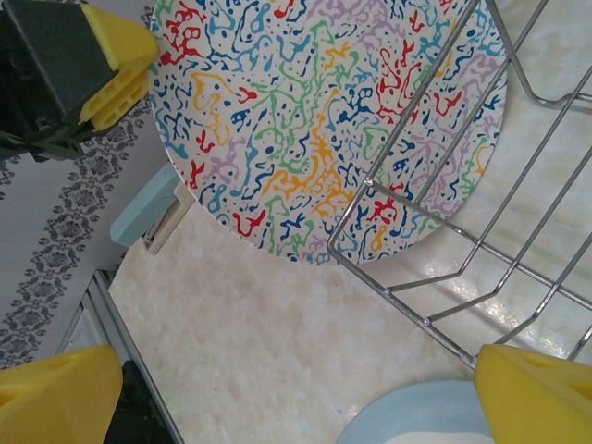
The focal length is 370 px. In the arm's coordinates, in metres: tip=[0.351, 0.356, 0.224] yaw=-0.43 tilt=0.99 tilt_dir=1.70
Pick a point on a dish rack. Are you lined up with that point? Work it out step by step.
Dish rack: at (444, 231)
Where the gripper would land if lowered straight down: (489, 355)
Error right in the picture ≈ -0.017 m
Error up in the picture ≈ 0.092 m
Picture right, in the arm's axes = (cos(yaw), sin(yaw)) = (cos(-0.43), sin(-0.43)) = (0.909, -0.417)
Picture up, in the arm's axes = (-sin(yaw), cos(yaw)) = (0.417, 0.909)
Move = error right × picture right + error up × picture up = -0.017 × (0.909, -0.417) + 0.092 × (0.417, 0.909) = (0.023, 0.091) m
Goal = tip + move = (0.351, 0.356) + (0.023, 0.091) = (0.374, 0.447) m
Distance to move = √(0.023² + 0.091²) = 0.094 m
Lined up (within 0.02 m)? 0.094 ≥ 0.02, so no
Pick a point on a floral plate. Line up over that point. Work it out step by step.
Floral plate: at (314, 120)
Where the gripper would land if lowered straight down: (489, 355)
Error right in the picture ≈ -0.061 m
Error up in the picture ≈ 0.155 m
Picture right, in the arm's axes = (cos(yaw), sin(yaw)) = (cos(-0.43), sin(-0.43)) = (0.909, -0.417)
Picture up, in the arm's axes = (-sin(yaw), cos(yaw)) = (0.417, 0.909)
Move = error right × picture right + error up × picture up = -0.061 × (0.909, -0.417) + 0.155 × (0.417, 0.909) = (0.009, 0.166) m
Goal = tip + move = (0.351, 0.356) + (0.009, 0.166) = (0.360, 0.522) m
Distance to move = √(0.009² + 0.166²) = 0.166 m
Lined up before moving (within 0.02 m)? 0.166 ≥ 0.02, so no
